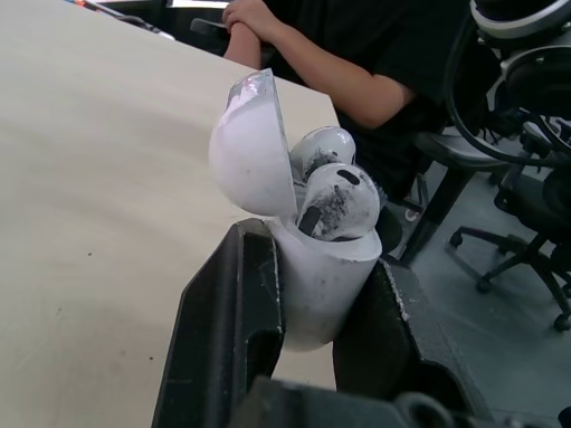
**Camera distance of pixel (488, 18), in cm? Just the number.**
27.1

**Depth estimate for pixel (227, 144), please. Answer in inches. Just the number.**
2.9

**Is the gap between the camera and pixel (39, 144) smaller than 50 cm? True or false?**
true

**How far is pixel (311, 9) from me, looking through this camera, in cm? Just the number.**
87.9

